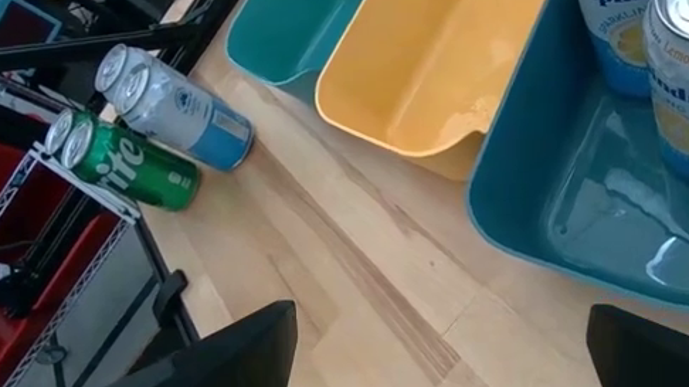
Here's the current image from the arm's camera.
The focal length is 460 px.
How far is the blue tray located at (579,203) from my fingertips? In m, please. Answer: Approximately 0.209 m.
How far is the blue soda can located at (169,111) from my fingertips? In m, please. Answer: Approximately 0.406 m.
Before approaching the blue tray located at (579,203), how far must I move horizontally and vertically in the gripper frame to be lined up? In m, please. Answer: Right 0.102 m; down 0.025 m.
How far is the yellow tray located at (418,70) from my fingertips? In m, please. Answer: Approximately 0.322 m.
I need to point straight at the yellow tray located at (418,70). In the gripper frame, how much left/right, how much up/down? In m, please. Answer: Right 0.005 m; up 0.052 m.
